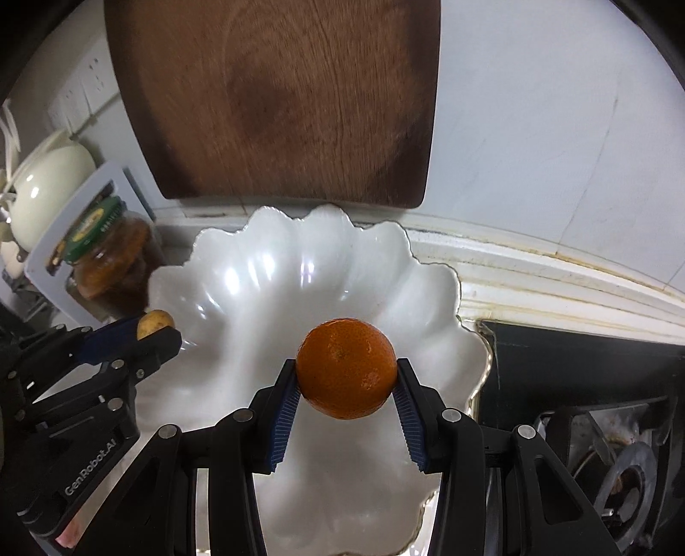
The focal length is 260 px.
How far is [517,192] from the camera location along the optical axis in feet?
0.576

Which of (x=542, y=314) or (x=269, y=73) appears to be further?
(x=542, y=314)

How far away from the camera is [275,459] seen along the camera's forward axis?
64mm

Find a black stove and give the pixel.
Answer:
[600,428]

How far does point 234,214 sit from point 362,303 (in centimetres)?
18.1

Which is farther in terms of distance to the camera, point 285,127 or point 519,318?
point 519,318

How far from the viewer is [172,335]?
0.124 metres

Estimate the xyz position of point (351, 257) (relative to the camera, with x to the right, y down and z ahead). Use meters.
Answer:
(0.005, -0.032, 0.235)

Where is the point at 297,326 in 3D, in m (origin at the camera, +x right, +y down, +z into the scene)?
(-0.043, 0.030, 0.233)

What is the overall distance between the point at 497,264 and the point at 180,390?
321mm

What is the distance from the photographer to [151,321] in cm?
12.2

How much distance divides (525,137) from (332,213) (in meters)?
0.177

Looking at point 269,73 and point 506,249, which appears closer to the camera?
point 269,73

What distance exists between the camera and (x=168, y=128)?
0.510ft

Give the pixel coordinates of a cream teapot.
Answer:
[47, 184]

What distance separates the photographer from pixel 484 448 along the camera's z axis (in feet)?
0.186

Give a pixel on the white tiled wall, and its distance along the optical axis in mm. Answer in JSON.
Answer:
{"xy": [535, 128], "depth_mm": 125}

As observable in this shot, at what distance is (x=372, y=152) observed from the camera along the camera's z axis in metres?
0.153

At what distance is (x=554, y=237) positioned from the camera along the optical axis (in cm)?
19.5

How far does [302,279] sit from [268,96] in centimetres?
16.5
